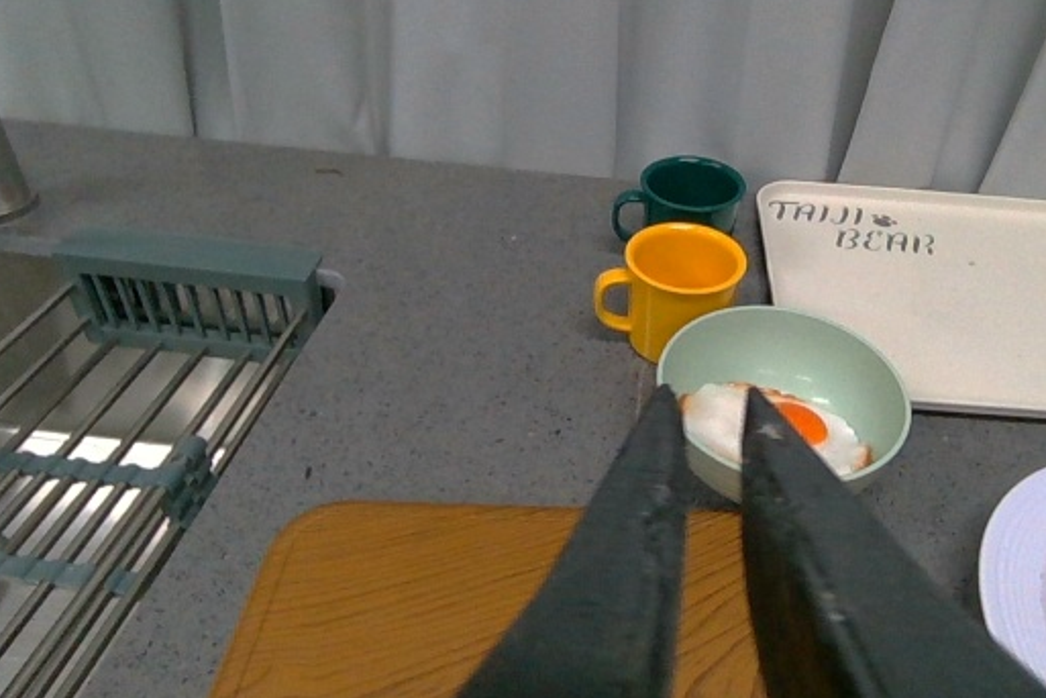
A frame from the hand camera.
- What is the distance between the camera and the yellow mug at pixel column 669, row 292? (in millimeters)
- about 477 mm
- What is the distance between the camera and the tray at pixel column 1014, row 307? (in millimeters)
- about 599 mm
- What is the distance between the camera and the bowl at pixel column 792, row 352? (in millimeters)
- about 481 mm
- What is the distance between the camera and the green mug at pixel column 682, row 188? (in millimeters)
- about 614 mm
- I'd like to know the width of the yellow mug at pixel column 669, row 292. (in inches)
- about 3.5 in
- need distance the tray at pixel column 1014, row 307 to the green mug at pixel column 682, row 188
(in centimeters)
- about 26.1 cm
